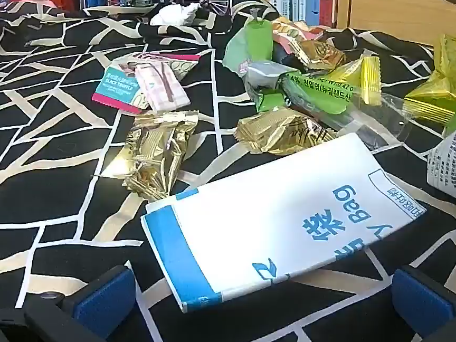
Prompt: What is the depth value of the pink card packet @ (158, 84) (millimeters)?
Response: 262 mm

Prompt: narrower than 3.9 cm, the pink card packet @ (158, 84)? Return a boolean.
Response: true

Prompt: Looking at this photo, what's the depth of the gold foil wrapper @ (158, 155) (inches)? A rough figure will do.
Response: 7 in

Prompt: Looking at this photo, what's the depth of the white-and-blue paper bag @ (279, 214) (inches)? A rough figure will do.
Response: 7 in

